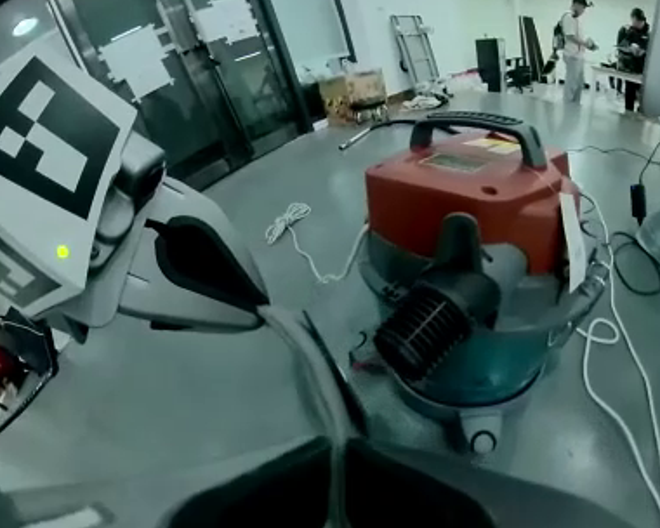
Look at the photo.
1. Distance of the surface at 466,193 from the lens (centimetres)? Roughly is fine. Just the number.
18
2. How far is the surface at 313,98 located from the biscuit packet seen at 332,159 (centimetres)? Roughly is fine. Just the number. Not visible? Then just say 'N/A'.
N/A
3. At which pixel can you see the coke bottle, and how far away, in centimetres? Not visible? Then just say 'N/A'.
N/A
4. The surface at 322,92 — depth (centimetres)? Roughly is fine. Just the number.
262
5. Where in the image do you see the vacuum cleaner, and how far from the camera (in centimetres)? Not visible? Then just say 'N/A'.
469,240, 16 centimetres
